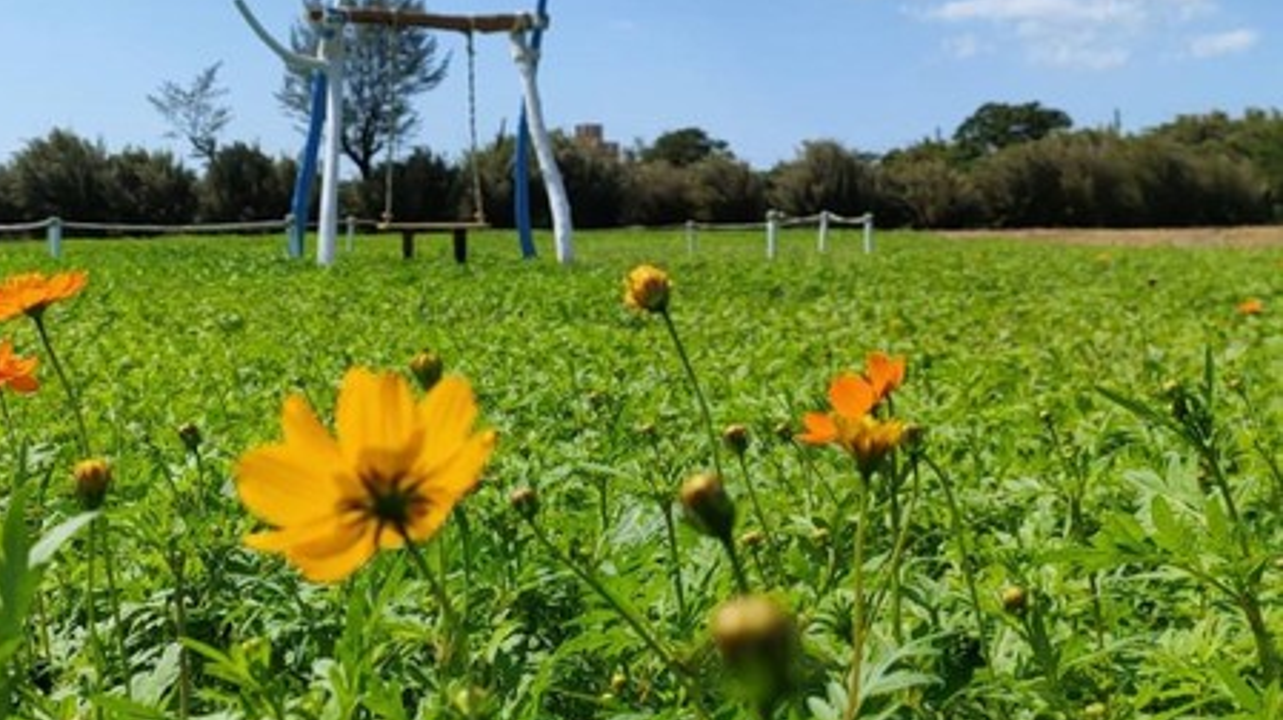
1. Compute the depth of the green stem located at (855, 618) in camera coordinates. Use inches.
Looks like 27.5 inches.
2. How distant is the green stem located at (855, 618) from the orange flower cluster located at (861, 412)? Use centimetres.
It's about 9.0 centimetres.
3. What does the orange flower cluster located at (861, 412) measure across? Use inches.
Close to 1.6 inches.
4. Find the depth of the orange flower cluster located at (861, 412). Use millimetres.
Its depth is about 745 millimetres.
